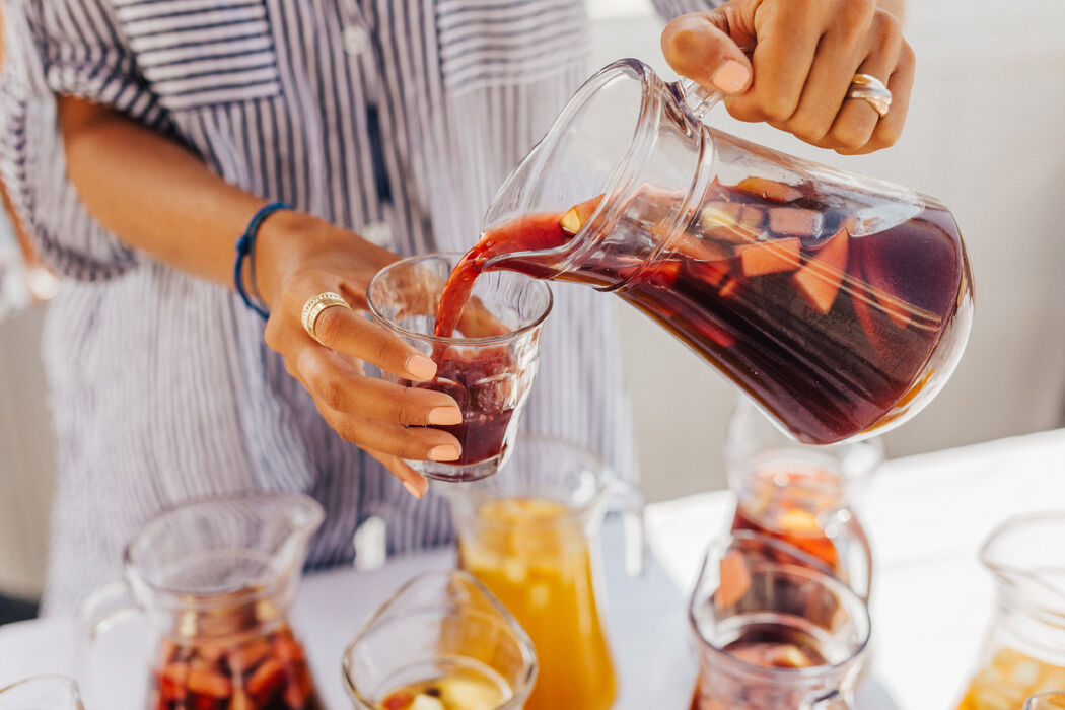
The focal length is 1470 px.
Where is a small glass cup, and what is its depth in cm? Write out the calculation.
Pixel: (469, 353)
Endpoints: (437, 254), (503, 462)
Apparent size = √((503 − 437)² + (462 − 254)²) = 218 px
True size ≈ 9.0 cm
Depth = focal length × true size ÷ apparent size = 1470 × 9.0 ÷ 218 = 60.7 cm
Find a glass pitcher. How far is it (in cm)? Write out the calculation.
Pixel: (742, 256)
Endpoints: (529, 153), (955, 358)
Apparent size = √((955 − 529)² + (358 − 153)²) = 473 px
True size ≈ 18.6 cm
Depth = focal length × true size ÷ apparent size = 1470 × 18.6 ÷ 473 = 57.8 cm
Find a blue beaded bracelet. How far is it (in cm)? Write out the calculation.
Pixel: (246, 254)
Endpoints: (245, 304), (260, 208)
Apparent size = √((260 − 245)² + (304 − 208)²) = 97 px
True size ≈ 5.0 cm
Depth = focal length × true size ÷ apparent size = 1470 × 5.0 ÷ 97 = 75.8 cm
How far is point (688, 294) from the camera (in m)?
0.58
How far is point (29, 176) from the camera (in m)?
0.89
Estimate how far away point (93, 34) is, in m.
0.85
